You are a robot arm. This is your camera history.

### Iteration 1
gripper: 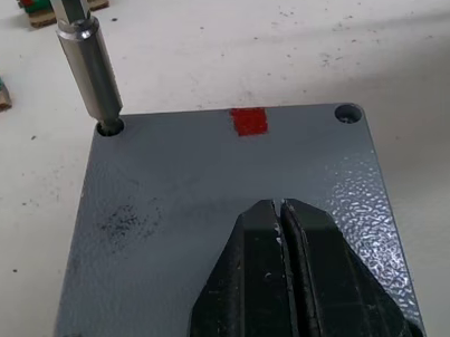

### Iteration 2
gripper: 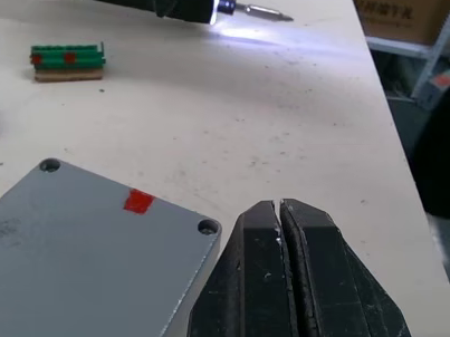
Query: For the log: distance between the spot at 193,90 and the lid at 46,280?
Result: 8in
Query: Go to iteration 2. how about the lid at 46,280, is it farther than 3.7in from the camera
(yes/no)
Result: yes
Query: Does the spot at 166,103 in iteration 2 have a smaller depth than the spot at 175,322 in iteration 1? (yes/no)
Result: no
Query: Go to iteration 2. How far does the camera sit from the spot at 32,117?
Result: 11in
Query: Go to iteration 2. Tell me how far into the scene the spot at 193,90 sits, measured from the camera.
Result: 13in
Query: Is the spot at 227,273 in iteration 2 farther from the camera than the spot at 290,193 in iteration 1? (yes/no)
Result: no
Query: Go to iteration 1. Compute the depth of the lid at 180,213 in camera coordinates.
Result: 4in
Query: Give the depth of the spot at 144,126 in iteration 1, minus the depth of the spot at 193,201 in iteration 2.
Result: -5in
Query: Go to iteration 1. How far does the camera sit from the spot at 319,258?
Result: 3in
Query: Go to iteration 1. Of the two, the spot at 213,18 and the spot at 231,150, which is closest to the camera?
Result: the spot at 231,150
